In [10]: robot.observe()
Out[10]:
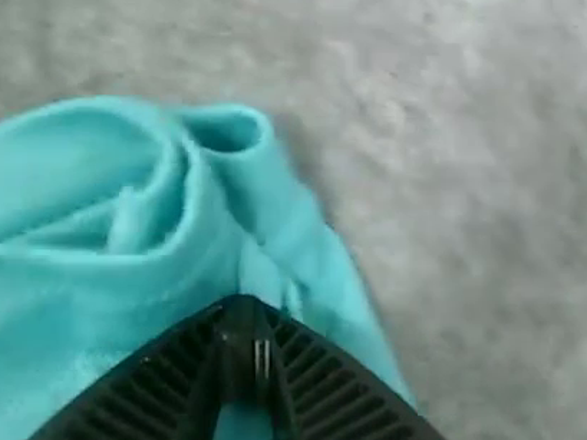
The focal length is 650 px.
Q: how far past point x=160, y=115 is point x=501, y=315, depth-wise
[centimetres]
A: With point x=160, y=115 set to zero depth, point x=501, y=315 sits at 2.2 centimeters.
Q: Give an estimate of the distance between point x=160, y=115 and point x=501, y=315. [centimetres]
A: As the crow flies, point x=160, y=115 to point x=501, y=315 is 8.0 centimeters.
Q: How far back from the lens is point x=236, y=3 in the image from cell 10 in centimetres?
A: The range from the camera to point x=236, y=3 in the image from cell 10 is 12.5 centimeters.
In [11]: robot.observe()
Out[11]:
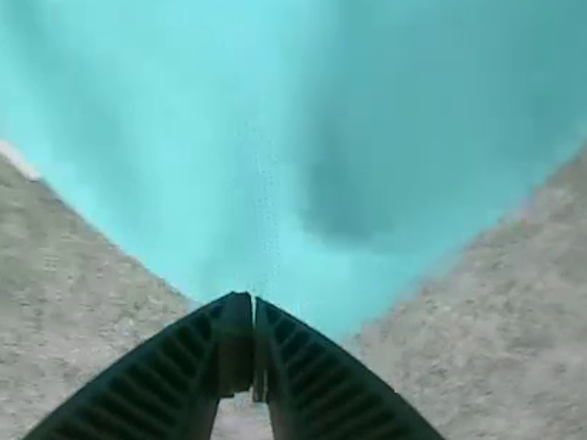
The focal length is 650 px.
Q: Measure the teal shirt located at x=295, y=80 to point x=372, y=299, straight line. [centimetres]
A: The distance separating the teal shirt located at x=295, y=80 and point x=372, y=299 is roughly 6.9 centimeters.
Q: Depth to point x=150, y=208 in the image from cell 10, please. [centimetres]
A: Relative to the camera, point x=150, y=208 in the image from cell 10 sits at a depth of 11.3 centimeters.
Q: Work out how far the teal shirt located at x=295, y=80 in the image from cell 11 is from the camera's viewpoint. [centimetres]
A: Seen from the camera, the teal shirt located at x=295, y=80 in the image from cell 11 lies at a depth of 14.7 centimeters.
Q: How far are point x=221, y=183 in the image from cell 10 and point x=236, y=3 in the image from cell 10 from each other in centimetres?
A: The estimated distance from point x=236, y=3 in the image from cell 10 to point x=221, y=183 in the image from cell 10 is 3.6 centimeters.
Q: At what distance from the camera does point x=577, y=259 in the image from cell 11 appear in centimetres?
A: From the lens, point x=577, y=259 in the image from cell 11 is about 17.4 centimeters away.
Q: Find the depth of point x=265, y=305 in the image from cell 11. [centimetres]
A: As far as I can tell, point x=265, y=305 in the image from cell 11 is 12.5 centimeters from the camera.
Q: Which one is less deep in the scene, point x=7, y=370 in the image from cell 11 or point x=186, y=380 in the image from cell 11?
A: Looking at point x=7, y=370 in the image from cell 11 and point x=186, y=380 in the image from cell 11, the camera sits closer to point x=186, y=380 in the image from cell 11.
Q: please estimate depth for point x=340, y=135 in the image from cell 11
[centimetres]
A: Seen from the camera, point x=340, y=135 in the image from cell 11 lies at a depth of 15.5 centimeters.
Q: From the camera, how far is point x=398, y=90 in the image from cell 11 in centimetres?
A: The depth of point x=398, y=90 in the image from cell 11 is 14.8 centimeters.
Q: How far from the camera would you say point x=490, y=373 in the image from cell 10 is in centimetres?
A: Point x=490, y=373 in the image from cell 10 lies at roughly 13.4 centimeters from the camera.
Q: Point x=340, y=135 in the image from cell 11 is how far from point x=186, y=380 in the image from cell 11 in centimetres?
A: Measured point to point, point x=186, y=380 in the image from cell 11 and point x=340, y=135 in the image from cell 11 are 7.4 centimeters apart.
